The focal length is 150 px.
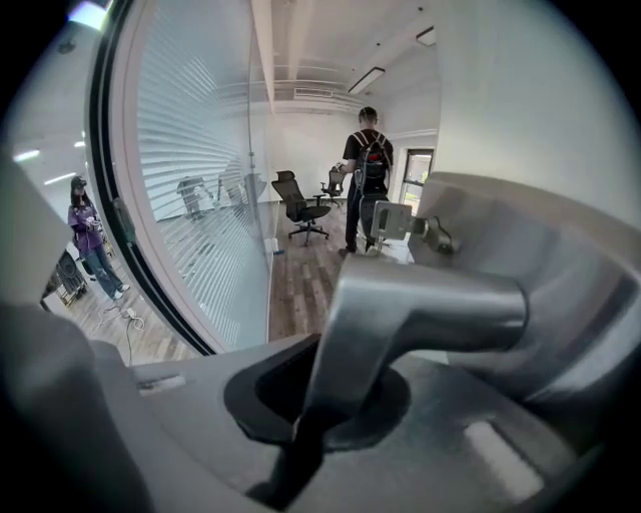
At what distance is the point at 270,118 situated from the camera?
3.06 m

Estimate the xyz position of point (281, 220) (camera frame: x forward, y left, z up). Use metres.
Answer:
(3.121, 0.842, 0.755)

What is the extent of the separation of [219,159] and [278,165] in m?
3.97

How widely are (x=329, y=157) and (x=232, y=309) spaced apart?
14.970ft

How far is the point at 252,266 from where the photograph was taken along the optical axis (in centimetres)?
95.2

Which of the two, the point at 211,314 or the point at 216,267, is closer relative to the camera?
the point at 211,314

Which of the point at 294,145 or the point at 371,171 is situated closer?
the point at 371,171

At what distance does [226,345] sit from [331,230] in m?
2.42

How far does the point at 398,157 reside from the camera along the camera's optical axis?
3.51m

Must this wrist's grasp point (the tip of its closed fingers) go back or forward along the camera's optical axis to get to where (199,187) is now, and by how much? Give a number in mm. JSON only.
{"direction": "forward", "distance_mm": 267}

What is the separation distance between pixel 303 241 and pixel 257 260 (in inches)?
49.25

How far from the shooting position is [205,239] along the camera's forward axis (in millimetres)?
419

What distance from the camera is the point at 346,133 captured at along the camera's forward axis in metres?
3.59

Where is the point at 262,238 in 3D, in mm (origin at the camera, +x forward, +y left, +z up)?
(1387, 559, 166)

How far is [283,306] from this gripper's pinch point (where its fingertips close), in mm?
1266

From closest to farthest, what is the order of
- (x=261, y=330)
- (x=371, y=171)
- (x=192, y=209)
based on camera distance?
(x=192, y=209)
(x=261, y=330)
(x=371, y=171)

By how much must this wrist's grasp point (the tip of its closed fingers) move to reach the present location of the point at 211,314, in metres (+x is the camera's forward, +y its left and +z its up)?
(0.291, 0.337, -0.129)

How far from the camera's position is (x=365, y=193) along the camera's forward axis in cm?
119.9

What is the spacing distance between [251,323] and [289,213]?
1692 mm

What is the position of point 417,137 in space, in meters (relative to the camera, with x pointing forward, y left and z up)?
(2.704, -2.285, 2.836)

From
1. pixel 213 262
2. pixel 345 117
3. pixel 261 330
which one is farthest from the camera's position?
pixel 345 117

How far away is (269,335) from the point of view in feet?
3.36

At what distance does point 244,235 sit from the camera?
84.7cm

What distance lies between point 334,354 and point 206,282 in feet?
1.63

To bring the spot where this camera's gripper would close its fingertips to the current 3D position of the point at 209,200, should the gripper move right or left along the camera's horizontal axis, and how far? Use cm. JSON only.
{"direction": "left", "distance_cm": 38.4}

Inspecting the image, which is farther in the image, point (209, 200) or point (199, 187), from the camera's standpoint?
point (209, 200)

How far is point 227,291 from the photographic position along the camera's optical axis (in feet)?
1.78
